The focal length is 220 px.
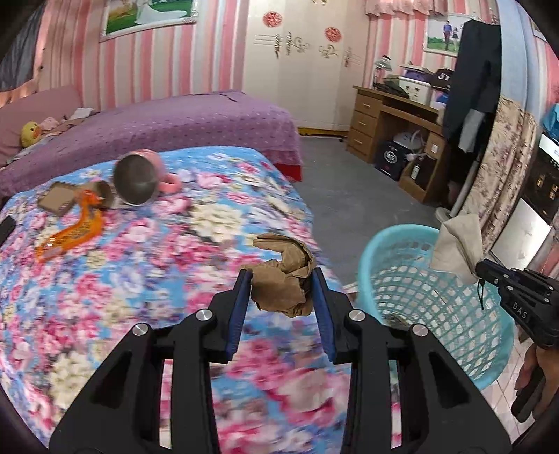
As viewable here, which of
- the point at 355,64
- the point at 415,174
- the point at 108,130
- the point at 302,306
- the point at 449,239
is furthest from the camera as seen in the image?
the point at 355,64

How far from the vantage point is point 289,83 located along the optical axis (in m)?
2.036

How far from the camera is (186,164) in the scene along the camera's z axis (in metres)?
0.346

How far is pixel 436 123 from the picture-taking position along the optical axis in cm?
112.2

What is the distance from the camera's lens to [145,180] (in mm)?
271

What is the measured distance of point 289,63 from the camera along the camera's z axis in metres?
1.881

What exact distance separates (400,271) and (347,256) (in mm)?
636

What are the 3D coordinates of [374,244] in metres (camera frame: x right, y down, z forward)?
(0.107, 0.025, 0.227)

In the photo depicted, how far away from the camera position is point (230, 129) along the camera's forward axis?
885mm

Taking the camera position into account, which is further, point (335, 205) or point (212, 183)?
point (335, 205)

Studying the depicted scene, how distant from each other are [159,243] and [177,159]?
0.216m

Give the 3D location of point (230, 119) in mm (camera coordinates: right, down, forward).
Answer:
(-217, -461, 875)

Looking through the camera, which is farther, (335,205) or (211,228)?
(335,205)

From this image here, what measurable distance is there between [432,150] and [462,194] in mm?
396

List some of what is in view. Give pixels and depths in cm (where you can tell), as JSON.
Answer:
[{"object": "flowered cover", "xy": [140, 279], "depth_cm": 17.1}, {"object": "orange wrapper", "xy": [73, 227]}, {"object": "pink mug", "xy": [140, 178], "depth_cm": 27.0}]

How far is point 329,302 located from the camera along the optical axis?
0.086 metres

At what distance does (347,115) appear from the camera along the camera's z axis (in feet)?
8.128

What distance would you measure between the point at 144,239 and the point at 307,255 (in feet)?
0.629
